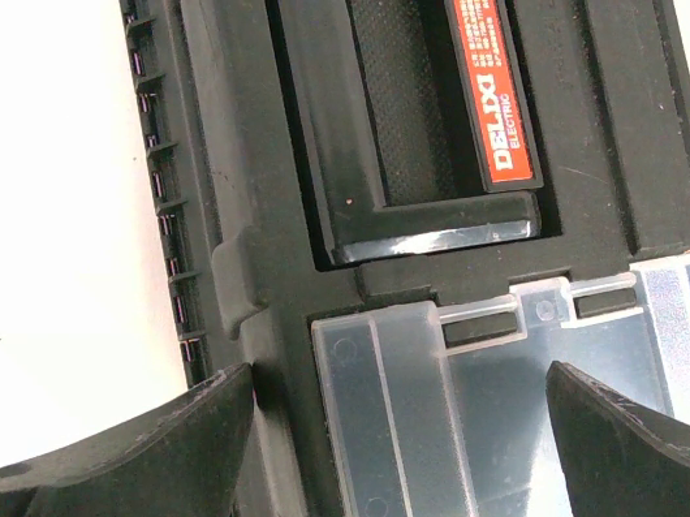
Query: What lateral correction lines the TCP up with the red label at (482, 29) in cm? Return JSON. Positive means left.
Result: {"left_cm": -3.1}
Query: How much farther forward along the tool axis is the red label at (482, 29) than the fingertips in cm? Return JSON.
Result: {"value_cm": 12.5}
